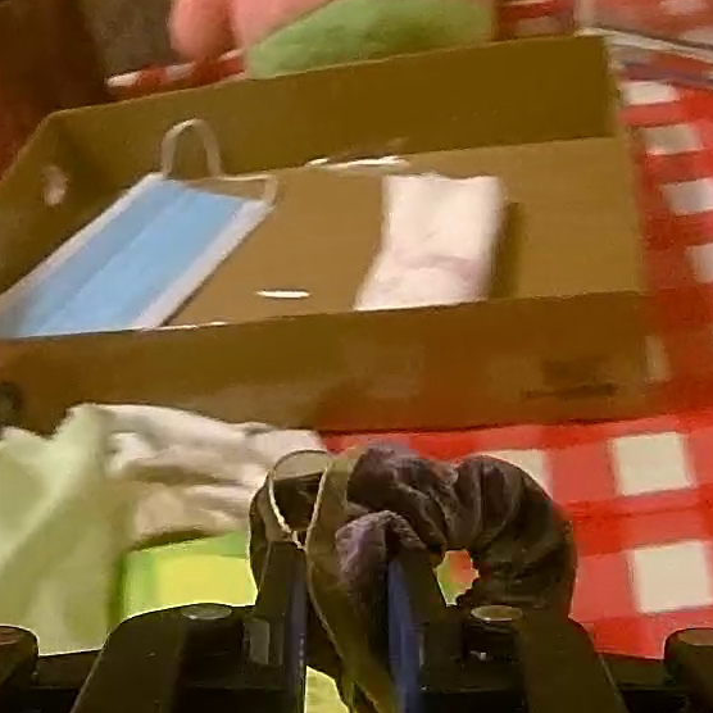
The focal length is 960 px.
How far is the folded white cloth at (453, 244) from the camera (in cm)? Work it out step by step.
Real size ≈ 5.6 cm
Edges: (381, 241), (497, 246)
Size in pixels = √((497 − 381)² + (246 − 241)²) = 116 px
Depth = focal length × real size / size in pixels = 960 × 5.6 / 116 = 46.3 cm
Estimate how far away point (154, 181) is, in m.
0.571
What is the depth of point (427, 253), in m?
0.442
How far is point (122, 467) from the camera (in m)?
0.320
